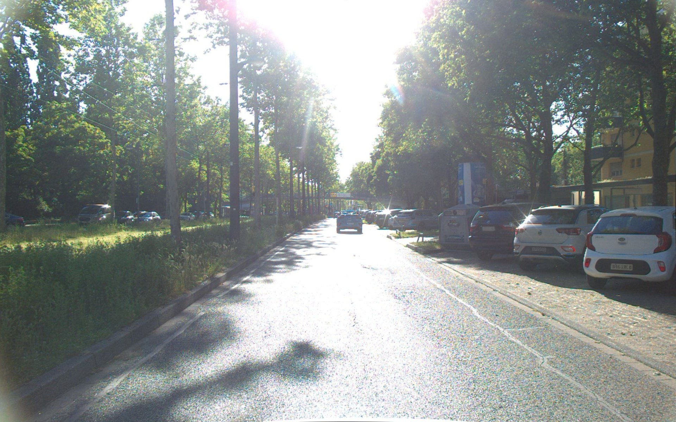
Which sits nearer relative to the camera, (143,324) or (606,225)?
(143,324)

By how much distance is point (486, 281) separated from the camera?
12542 millimetres

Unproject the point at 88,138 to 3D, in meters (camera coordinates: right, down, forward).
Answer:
(-25.36, -6.56, 56.46)

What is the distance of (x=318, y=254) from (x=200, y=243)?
5840mm

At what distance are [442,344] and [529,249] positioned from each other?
7592 millimetres

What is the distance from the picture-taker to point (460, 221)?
20380 millimetres

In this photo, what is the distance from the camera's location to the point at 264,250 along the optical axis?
1951cm

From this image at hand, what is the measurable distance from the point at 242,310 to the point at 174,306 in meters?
1.09

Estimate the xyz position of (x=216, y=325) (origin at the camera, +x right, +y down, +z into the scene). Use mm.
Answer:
(-1731, 1536, 7735)

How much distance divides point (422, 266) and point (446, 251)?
16.5 ft

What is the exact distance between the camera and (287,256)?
18956 mm

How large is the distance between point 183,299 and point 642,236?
7869mm

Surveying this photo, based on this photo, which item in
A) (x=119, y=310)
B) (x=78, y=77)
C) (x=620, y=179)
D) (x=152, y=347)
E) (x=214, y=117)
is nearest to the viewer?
(x=152, y=347)

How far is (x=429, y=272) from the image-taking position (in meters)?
14.6

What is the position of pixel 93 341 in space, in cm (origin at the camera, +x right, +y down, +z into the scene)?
(-258, 132, 585)

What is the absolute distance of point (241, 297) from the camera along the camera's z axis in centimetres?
1004

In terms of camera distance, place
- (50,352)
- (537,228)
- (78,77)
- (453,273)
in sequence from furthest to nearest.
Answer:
1. (78,77)
2. (453,273)
3. (537,228)
4. (50,352)

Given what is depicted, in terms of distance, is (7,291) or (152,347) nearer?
(7,291)

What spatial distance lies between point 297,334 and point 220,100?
194ft

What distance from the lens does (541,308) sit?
9061 mm

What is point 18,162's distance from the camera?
4336 cm

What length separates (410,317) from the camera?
8403mm
